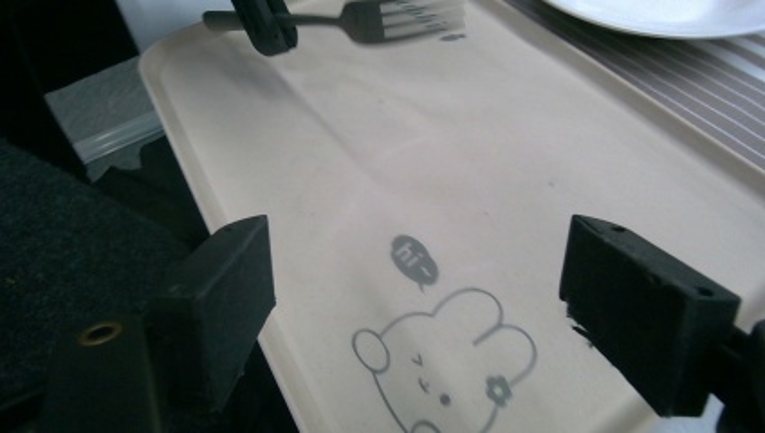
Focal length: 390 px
shallower of the tray @ (417, 156) and the fork @ (423, 22): The tray
the small dark speech bubble @ (410, 257) distance from the fork @ (423, 22): 21 centimeters
the small dark speech bubble @ (410, 257) - width: 2 centimeters
